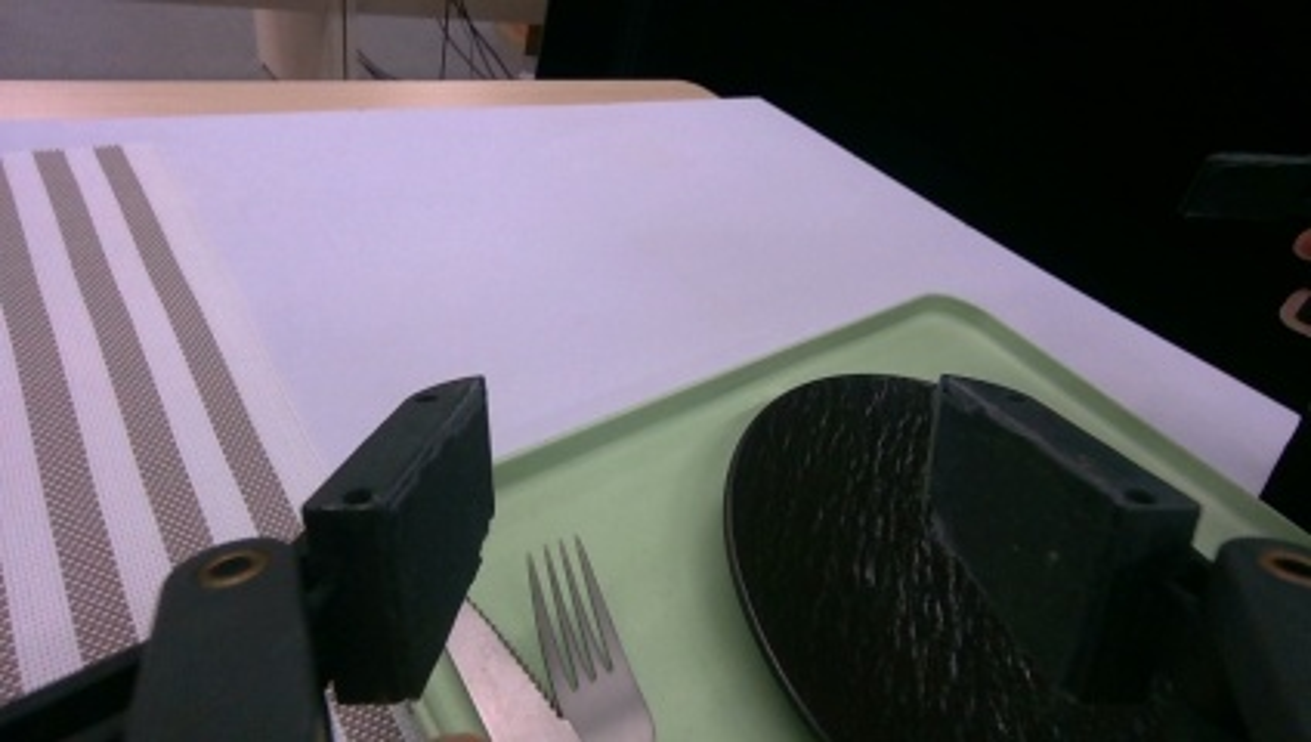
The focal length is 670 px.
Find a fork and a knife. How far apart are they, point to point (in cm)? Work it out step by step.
Fork: at (595, 684), depth ≈ 19.6 cm
Knife: at (483, 653), depth ≈ 19.3 cm
Difference in the image plane ≈ 3.3 cm
Depth difference = 19.6 − 19.3 = 0.3 cm
Distance = √(difference in the image plane² + depth difference²) = √(3.3² + 0.3²) = 3.3 cm
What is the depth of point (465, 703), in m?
0.183
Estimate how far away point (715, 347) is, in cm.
34.5
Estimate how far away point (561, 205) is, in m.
0.414
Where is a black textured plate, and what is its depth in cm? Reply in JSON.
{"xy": [898, 663], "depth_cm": 21.6}
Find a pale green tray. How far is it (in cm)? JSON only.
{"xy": [619, 486], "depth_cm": 25.5}
